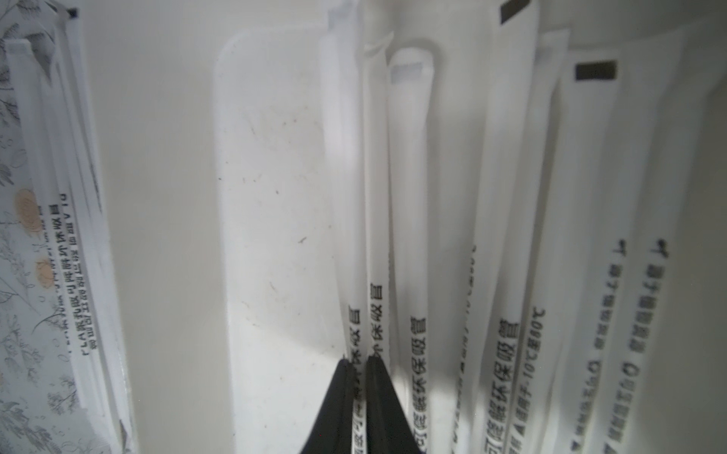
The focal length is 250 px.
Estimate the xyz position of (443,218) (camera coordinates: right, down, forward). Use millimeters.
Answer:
(30, -3, 91)

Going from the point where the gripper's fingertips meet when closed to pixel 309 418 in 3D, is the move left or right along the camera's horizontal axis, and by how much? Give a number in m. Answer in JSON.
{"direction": "left", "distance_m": 0.025}

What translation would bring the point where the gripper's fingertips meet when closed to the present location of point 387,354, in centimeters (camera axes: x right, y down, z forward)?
(1.0, -0.5, 0.3)

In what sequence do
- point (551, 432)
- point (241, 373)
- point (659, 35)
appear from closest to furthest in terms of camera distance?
point (659, 35), point (551, 432), point (241, 373)

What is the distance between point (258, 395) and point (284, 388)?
0.057 ft

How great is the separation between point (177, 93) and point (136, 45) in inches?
0.63

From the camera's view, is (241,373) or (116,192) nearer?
(116,192)

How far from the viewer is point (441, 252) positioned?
0.304ft

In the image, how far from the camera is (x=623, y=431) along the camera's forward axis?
0.083 m

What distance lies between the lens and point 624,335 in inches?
3.10

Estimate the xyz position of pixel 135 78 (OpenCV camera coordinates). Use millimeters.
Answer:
(-76, -47, 86)

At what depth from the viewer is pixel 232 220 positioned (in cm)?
11.8

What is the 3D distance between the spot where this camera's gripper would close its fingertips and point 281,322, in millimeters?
45

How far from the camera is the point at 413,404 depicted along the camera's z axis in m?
0.100

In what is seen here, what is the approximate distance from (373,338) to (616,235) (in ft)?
0.274

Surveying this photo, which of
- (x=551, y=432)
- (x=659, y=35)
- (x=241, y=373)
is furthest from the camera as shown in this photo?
(x=241, y=373)

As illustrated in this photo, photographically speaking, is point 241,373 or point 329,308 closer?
point 329,308

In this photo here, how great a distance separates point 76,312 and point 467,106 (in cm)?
24.0

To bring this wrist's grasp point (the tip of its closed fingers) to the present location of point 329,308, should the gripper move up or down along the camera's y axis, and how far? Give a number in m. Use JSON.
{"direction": "up", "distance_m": 0.018}

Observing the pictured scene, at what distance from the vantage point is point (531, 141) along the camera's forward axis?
0.077m

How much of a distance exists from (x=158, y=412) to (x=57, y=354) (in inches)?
6.04

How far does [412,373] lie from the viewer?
0.097 metres

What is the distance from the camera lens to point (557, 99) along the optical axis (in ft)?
0.243

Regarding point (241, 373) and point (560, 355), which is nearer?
point (560, 355)

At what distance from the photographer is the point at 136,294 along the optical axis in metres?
0.093

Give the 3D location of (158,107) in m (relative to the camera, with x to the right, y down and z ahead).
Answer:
(-0.073, -0.040, 0.092)
